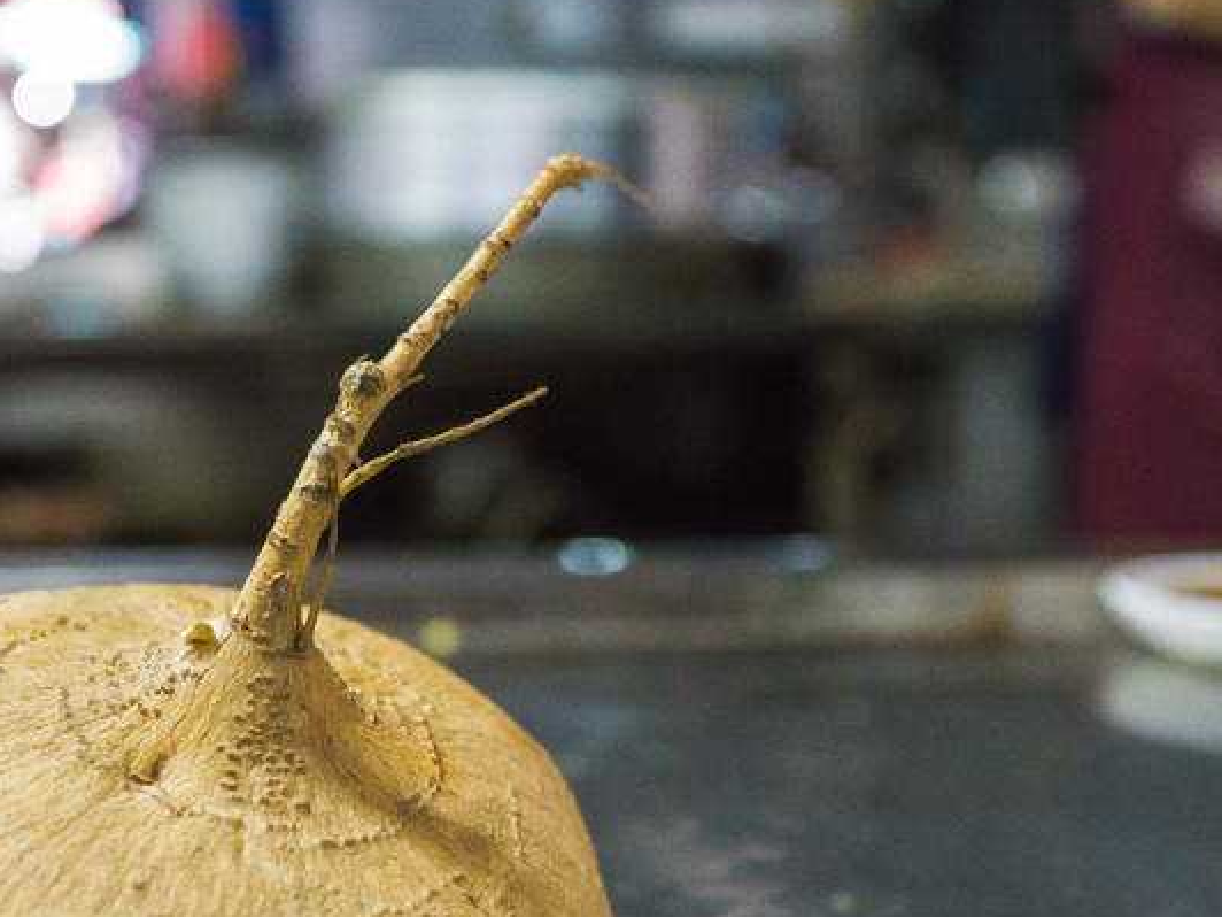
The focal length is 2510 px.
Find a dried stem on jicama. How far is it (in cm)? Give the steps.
Location: (359, 417)
Endpoints: (235, 623), (561, 155)
Apparent span = sqrt((561 - 235)^2 + (623 - 155)^2) = 570 px
Physical span: about 7.8 cm
Depth = focal length * physical span / apparent span = 2510 * 7.8 / 570 = 34.3 cm
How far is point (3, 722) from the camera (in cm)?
35.2
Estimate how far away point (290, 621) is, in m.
0.35
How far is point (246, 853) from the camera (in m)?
0.34
